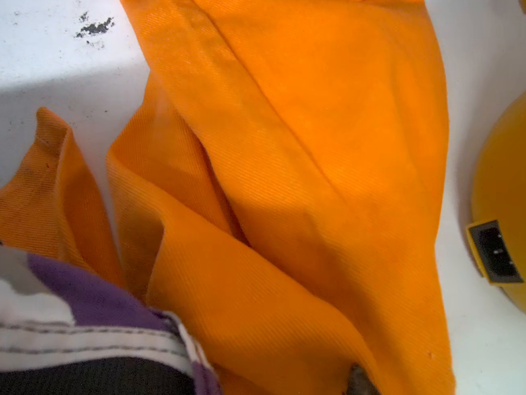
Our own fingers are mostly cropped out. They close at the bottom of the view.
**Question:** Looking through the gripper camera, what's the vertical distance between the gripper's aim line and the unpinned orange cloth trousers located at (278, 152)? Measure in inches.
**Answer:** 2.4 in up

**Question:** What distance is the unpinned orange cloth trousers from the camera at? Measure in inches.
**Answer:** 4.9 in

